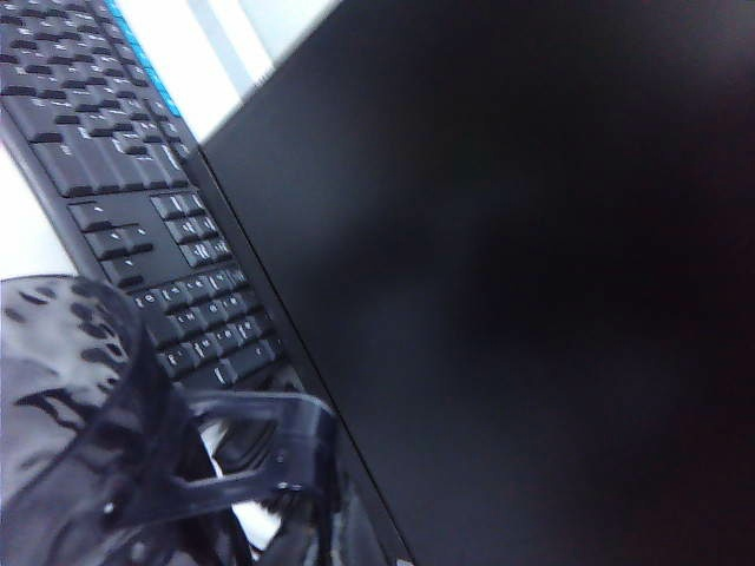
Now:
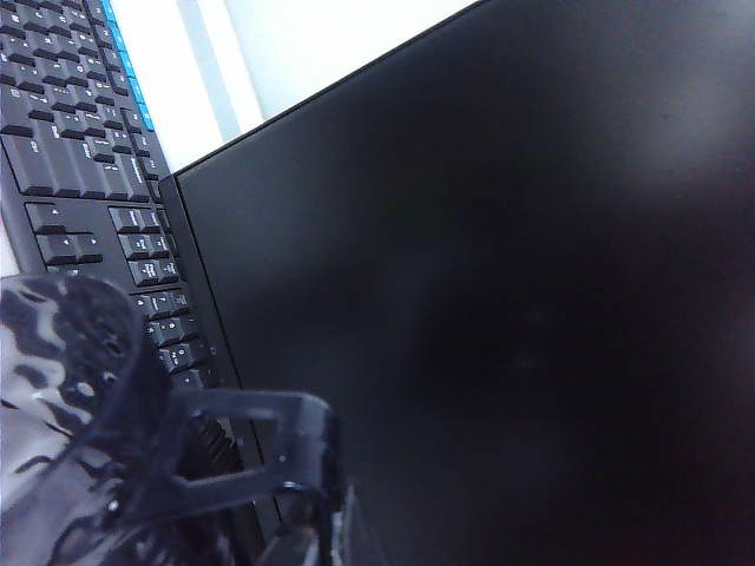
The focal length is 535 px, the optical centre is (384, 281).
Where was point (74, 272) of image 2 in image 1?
[127, 263]
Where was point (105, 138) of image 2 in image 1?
[134, 131]
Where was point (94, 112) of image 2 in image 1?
[118, 108]
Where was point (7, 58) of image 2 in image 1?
[23, 70]
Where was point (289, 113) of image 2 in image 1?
[294, 53]
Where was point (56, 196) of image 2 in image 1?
[96, 194]
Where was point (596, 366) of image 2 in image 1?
[676, 246]
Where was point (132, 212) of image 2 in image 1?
[174, 198]
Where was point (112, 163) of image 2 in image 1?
[145, 153]
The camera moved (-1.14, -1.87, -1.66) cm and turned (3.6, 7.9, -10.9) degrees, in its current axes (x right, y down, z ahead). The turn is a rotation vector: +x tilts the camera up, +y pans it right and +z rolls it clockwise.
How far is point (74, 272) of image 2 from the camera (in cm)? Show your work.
In image 1: (127, 263)
Lens distortion: small
Without the rotation = (127, 263) rotated by (-3.6, -7.9, 10.9) degrees = (36, 237)
Shift in x = 36 - 74 = -38 px
Pixels from centre = 36 - 384 = -348 px
Depth = (focal length * move right - pixels from centre * move ahead) / shift = (535 * (-1.14) - (-348) * (-1.66)) / (-38) = (-609.9 - 577.68) / (-38) = -1187.58 / (-38) = 31.3 cm
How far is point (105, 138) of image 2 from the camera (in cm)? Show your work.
In image 1: (134, 131)
Lens distortion: small
Without the rotation = (134, 131) rotated by (-3.6, -7.9, 10.9) degrees = (76, 103)
Shift in y = 103 - 138 = -35 px
Pixels from centre = 103 - 281 = -178 px
Depth = (focal length * move down - pixels from centre * move ahead) / shift = (535 * (-1.87) - (-178) * (-1.66)) / (-35) = (-1000.45 - 295.48) / (-35) = -1295.93 / (-35) = 37.0 cm
